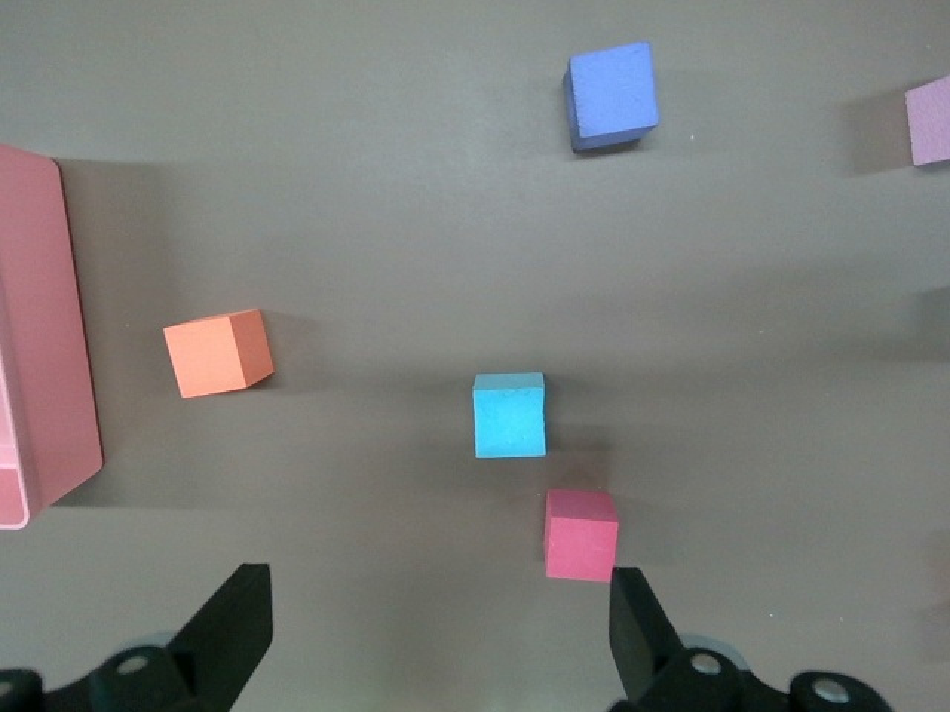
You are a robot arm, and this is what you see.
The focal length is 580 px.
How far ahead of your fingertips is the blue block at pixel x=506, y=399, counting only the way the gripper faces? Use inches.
12.2
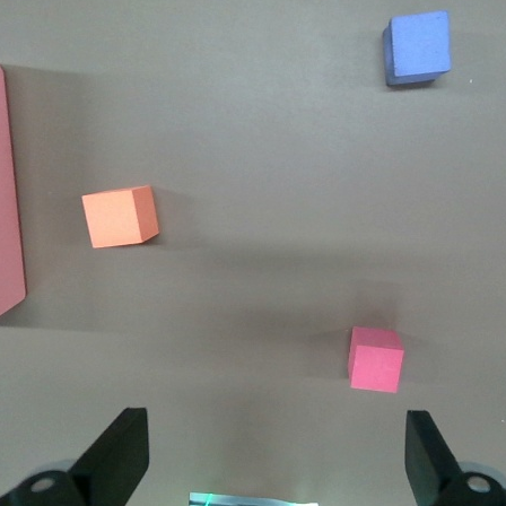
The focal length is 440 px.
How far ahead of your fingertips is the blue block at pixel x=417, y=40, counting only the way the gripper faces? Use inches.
12.2
